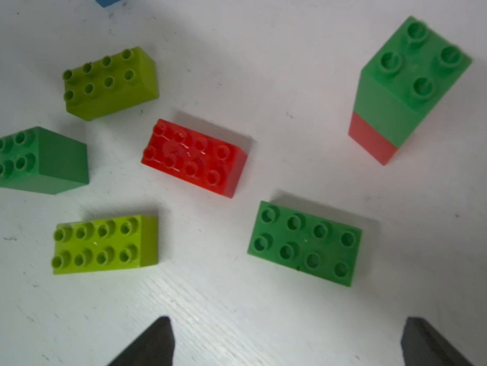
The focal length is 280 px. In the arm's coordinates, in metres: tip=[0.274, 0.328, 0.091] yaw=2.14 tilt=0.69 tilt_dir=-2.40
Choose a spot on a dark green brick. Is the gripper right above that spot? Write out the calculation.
Dark green brick: pixel (311, 244)
Where the gripper would land: (305, 291)
Gap right in the image ~ 0.006 m
Gap up in the image ~ 0.028 m
Image right, in the arm's axes = (cos(yaw), sin(yaw)) = (cos(2.14), sin(2.14)) = (-0.539, 0.842)
Image up, in the arm's axes = (-sin(yaw), cos(yaw)) = (-0.842, -0.539)
Move = gap right * image right + gap up * image up = 0.006 * (-0.539, 0.842) + 0.028 * (-0.842, -0.539) = (-0.027, -0.010) m
Goal = tip + move = (0.274, 0.328) + (-0.027, -0.010) = (0.247, 0.318) m
Distance to move = sqrt((-0.027)**2 + (-0.010)**2) = 0.029 m
Lined up (within 0.02 m)? 0.029 >= 0.02, so no
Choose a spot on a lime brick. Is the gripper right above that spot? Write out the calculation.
Lime brick: pixel (112, 83)
Where the gripper would land: (305, 291)
Gap right in the image ~ -0.139 m
Gap up in the image ~ 0.133 m
Image right, in the arm's axes = (cos(yaw), sin(yaw)) = (cos(2.14), sin(2.14)) = (-0.539, 0.842)
Image up, in the arm's axes = (-sin(yaw), cos(yaw)) = (-0.842, -0.539)
Move = gap right * image right + gap up * image up = -0.139 * (-0.539, 0.842) + 0.133 * (-0.842, -0.539) = (-0.037, -0.189) m
Goal = tip + move = (0.274, 0.328) + (-0.037, -0.189) = (0.237, 0.139) m
Distance to move = sqrt((-0.037)**2 + (-0.189)**2) = 0.193 m
Lined up (within 0.02 m)? 0.193 >= 0.02, so no
